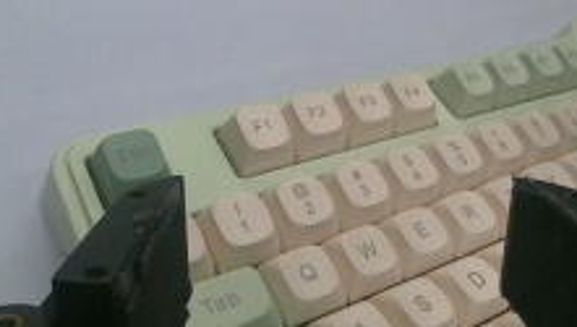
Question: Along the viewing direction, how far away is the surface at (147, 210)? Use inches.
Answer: It's about 3.4 inches away.

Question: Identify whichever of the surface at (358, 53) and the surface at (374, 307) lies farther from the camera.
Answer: The surface at (358, 53) is further away.

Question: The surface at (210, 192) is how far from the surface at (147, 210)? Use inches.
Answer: It comes to 2.7 inches.

